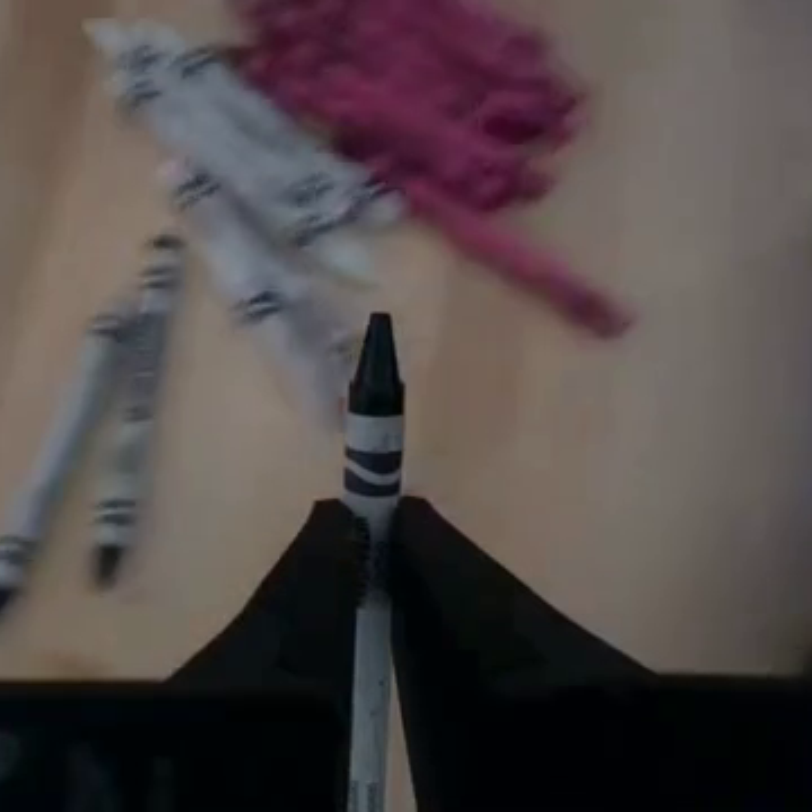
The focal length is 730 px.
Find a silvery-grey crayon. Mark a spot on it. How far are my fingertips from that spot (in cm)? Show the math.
Where the fingertips would meet: at (370, 540), depth: about 11.0 cm
Silvery-grey crayon: at (129, 470), depth: about 18.2 cm
Forward = object depth - fingertip depth = 18.2 - 11.0 = 7.2 cm
Right of the fingertips: about -5.3 cm
Down from the fingertips: about -0.5 cm
Straight-line distance = sqrt(forward^2 + right^2 + down^2) = sqrt(7.2^2 + (-5.3)^2 + (-0.5)^2) = 9.0 cm
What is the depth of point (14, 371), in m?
0.192
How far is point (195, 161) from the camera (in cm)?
20.0
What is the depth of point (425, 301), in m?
0.194
